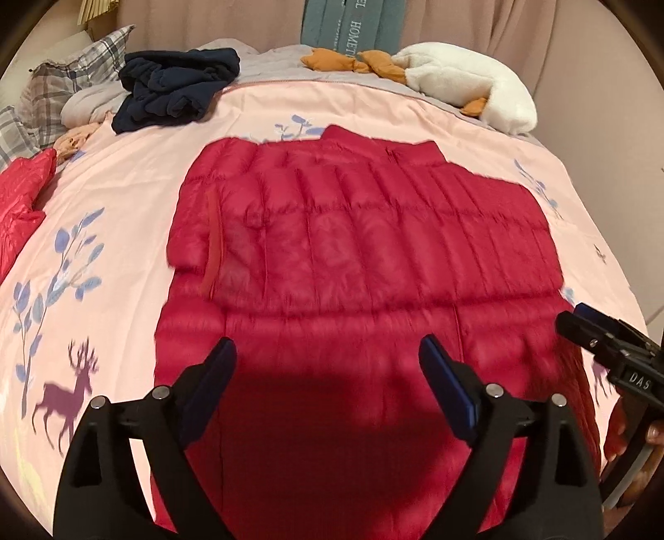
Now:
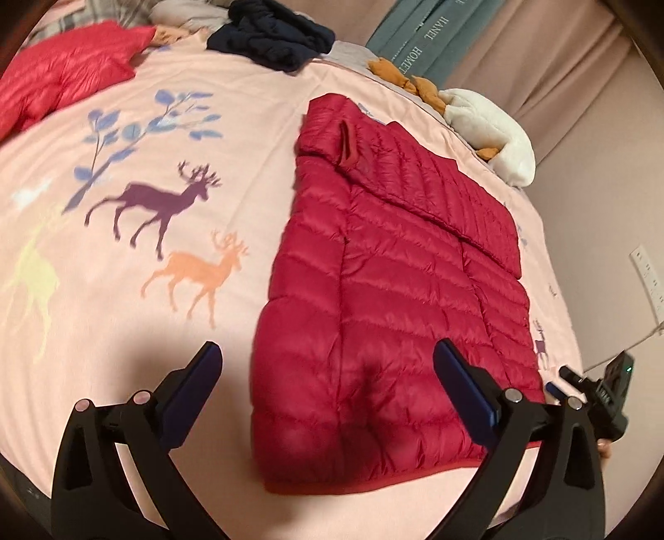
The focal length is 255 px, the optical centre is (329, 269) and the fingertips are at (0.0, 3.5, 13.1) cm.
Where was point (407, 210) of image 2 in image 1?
[333, 313]
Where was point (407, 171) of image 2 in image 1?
[322, 234]
